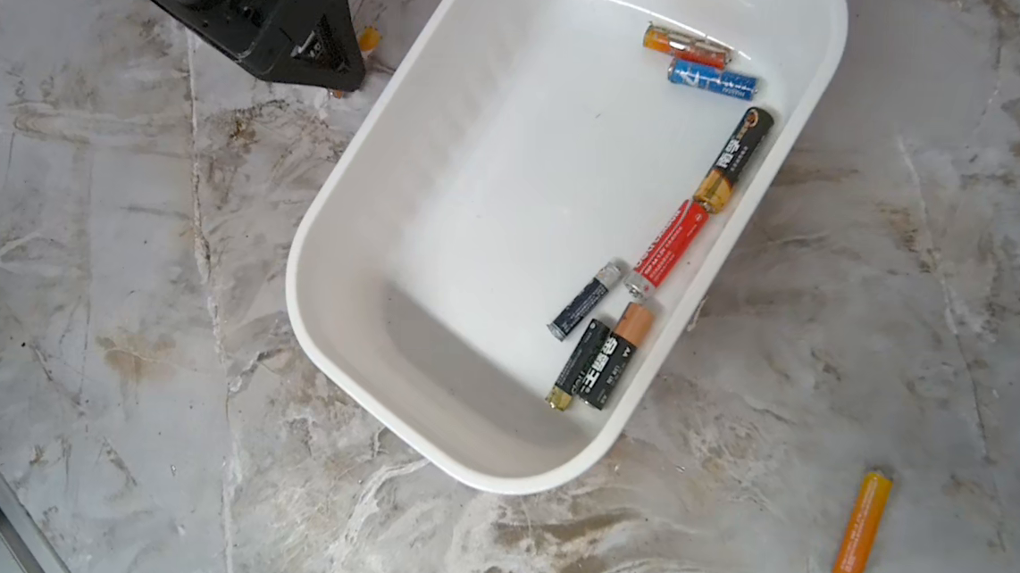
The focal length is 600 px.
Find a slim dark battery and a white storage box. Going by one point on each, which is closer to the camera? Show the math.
Slim dark battery: pixel (559, 396), depth ≈ 28.0 cm
White storage box: pixel (530, 151), depth ≈ 32.0 cm
Depths: 28.0 < 32.0
Closer: slim dark battery
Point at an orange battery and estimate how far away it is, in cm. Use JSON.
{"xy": [875, 485], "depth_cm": 24.2}
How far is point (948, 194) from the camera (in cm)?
26.6
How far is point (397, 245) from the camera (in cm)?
32.1
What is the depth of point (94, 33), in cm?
42.6
